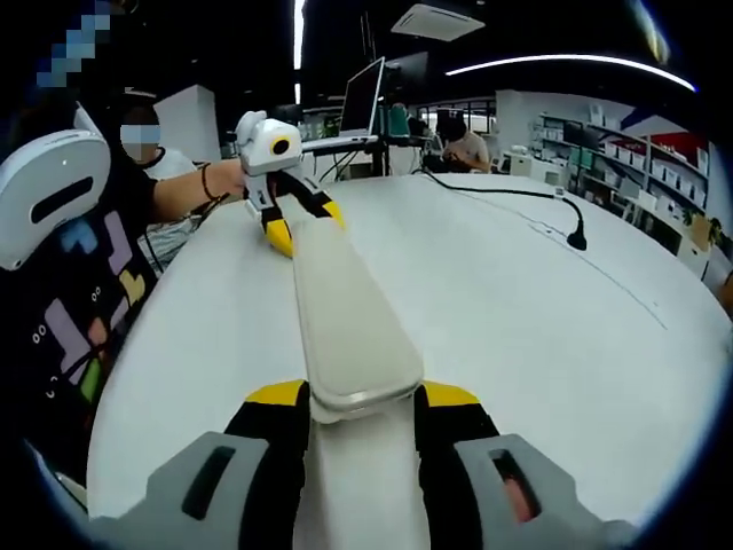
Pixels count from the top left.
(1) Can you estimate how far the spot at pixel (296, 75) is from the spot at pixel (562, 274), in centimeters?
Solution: 552.5
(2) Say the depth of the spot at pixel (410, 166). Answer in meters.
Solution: 1.930
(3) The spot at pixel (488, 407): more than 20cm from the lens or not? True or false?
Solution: false
